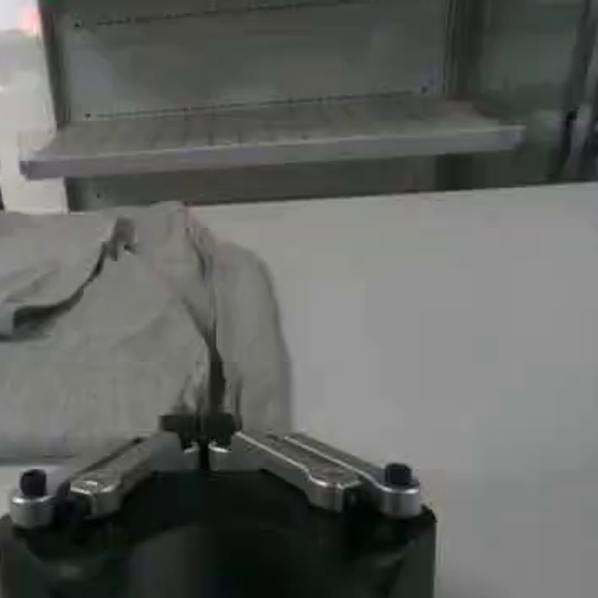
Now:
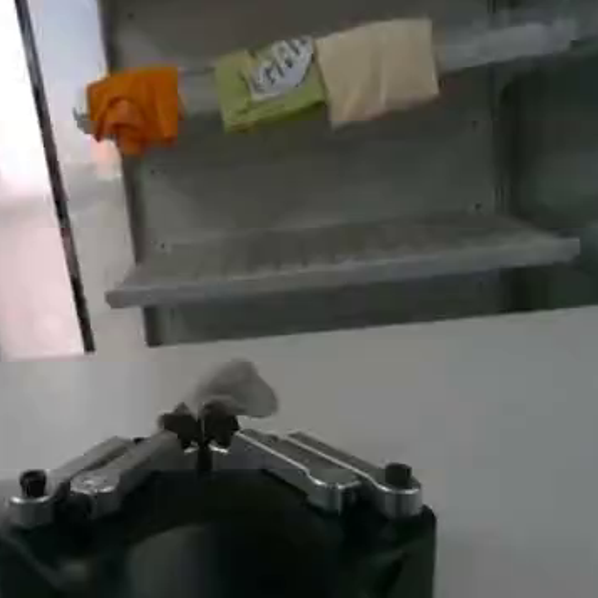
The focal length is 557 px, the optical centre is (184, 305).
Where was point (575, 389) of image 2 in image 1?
[531, 273]
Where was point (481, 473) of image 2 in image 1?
[431, 362]
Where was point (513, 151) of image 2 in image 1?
[467, 30]
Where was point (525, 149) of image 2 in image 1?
[480, 28]
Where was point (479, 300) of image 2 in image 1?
[413, 190]
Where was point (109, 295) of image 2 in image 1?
[25, 165]
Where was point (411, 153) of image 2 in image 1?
[362, 23]
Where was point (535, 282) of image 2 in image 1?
[469, 174]
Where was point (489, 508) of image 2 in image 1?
[440, 402]
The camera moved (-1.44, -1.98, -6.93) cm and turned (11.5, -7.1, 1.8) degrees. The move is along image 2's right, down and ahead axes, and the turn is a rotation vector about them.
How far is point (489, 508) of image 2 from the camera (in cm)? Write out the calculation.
In image 1: (440, 402)
Lens distortion: small
Corrected for the turn = (440, 402) rotated by (-11.5, 7.1, -1.8) degrees = (553, 524)
Disparity in x = 553 - 489 = 64 px
Pixels from centre = 553 - 184 = 369 px
Depth = (focal length * move right - pixels from centre * move ahead) / disparity = (557 * (-1.44) - 369 * (-6.93)) / 64 = (-802.08 - (-2557.17)) / 64 = 1755.09 / 64 = 27.4 cm
